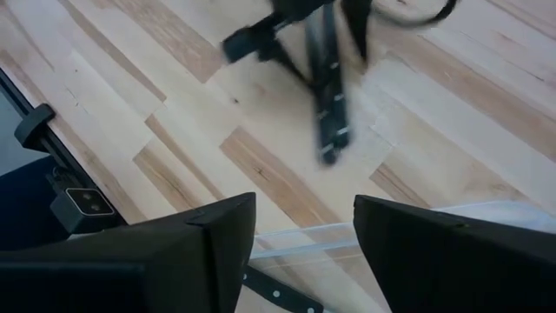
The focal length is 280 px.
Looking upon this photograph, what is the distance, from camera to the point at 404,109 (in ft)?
1.021

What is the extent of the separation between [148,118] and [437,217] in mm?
366

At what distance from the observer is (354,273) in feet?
0.939

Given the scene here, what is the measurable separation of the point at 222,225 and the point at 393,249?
0.170ft

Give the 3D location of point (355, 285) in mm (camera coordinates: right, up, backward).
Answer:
(79, -129, -284)

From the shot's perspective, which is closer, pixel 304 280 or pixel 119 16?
pixel 304 280

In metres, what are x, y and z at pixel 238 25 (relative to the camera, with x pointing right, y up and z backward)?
(-0.052, 0.174, -0.369)

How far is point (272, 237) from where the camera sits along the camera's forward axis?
30.7cm

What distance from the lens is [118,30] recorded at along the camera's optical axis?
40.2cm

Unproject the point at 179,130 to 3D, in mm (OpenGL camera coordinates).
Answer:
(-124, 34, -353)

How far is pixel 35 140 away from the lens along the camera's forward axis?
0.389 meters

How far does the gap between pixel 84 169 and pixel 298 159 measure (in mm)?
282

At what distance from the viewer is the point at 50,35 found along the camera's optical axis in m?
0.422

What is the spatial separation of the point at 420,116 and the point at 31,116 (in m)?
0.501

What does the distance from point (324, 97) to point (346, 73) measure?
0.041 m

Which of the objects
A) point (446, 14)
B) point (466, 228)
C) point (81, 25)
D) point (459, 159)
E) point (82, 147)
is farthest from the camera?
point (81, 25)

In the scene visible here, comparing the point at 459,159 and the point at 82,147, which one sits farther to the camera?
the point at 82,147

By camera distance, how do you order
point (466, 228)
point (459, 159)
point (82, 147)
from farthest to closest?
1. point (82, 147)
2. point (459, 159)
3. point (466, 228)

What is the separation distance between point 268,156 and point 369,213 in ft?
0.763

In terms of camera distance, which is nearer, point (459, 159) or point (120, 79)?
point (459, 159)

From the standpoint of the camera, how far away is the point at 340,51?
0.338 m

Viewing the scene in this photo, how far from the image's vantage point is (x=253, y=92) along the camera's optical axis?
34.6 centimetres

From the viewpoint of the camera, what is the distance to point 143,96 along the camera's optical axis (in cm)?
37.2
